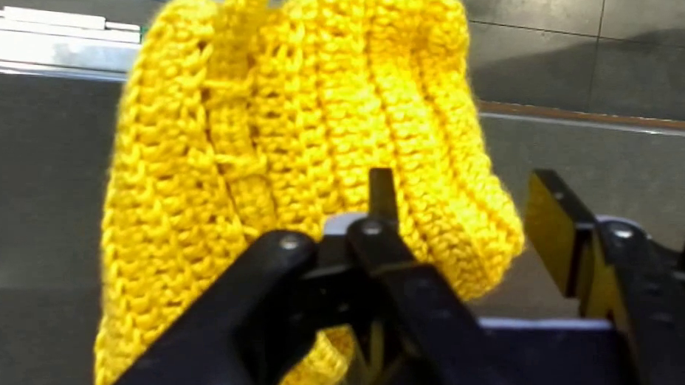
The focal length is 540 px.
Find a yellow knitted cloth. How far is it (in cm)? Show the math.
Pixel: (300, 93)
Edge pixels: (109, 183), (469, 90)
Apparent size = sqrt((469 - 109)^2 + (183 - 90)^2) = 372 px
Real size ≈ 14.2 cm
Distance from the camera = focal length * real size / apparent size = 540 * 14.2 / 372 = 20.6 cm
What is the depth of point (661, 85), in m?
1.243
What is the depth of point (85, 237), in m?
0.241
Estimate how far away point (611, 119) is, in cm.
28.3
